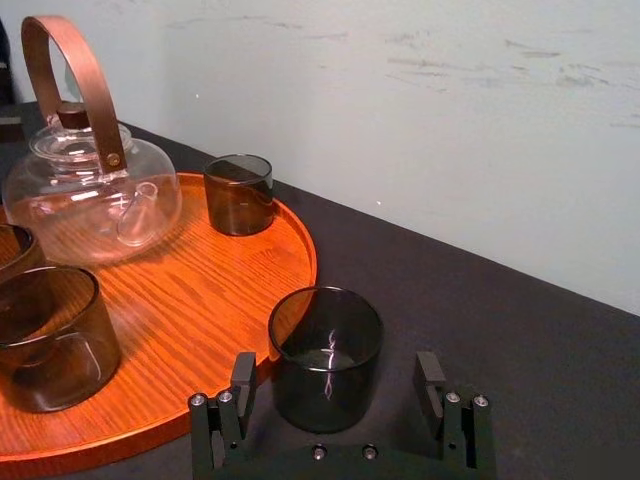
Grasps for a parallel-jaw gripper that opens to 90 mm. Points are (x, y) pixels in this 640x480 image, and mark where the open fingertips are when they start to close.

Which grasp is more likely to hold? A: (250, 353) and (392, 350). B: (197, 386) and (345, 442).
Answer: A

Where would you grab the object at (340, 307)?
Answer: [[251, 352], [395, 365]]

